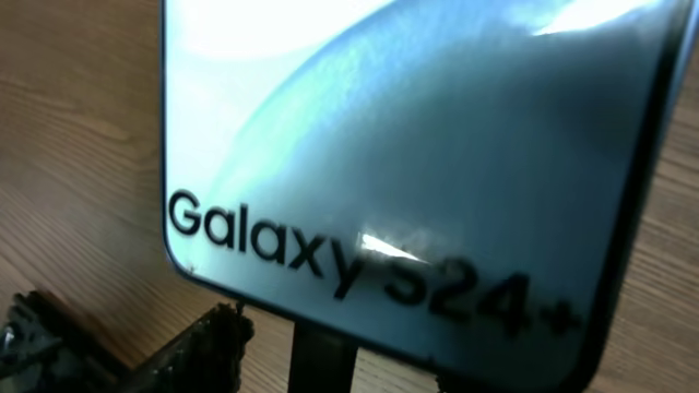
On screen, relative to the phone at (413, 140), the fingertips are lower.
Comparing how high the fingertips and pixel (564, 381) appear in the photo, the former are higher.
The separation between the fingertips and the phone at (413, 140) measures 6.3 centimeters.
